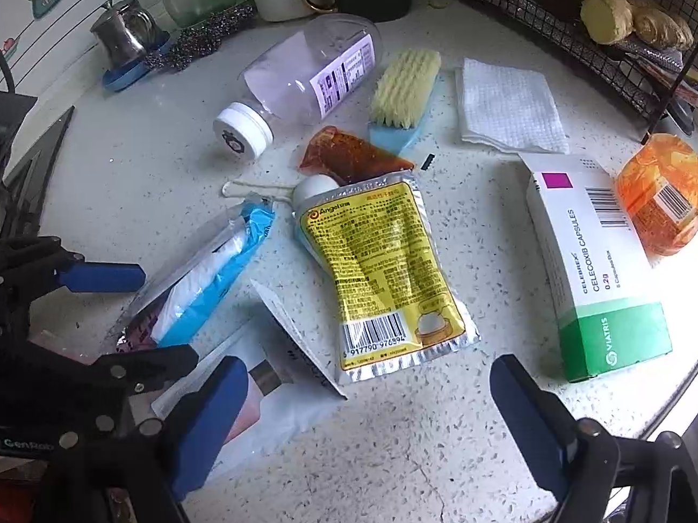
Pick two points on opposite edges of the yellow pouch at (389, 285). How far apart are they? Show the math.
Physical size ~ 10.0 cm
Edge pixels: (359, 183), (413, 366)
Size in the image = sqrt((413 - 359)**2 + (366 - 183)**2) = 191 px
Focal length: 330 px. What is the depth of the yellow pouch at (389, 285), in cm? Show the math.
Distance = focal length * physical size / size in the image = 330 * 10.0 / 191 = 17.3 cm
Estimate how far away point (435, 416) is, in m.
0.14
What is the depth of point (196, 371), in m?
0.16
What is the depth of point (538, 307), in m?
0.15
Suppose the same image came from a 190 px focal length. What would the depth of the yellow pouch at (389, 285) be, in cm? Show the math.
Distance = focal length * physical size / size in the image = 190 * 10.0 / 191 = 9.9 cm
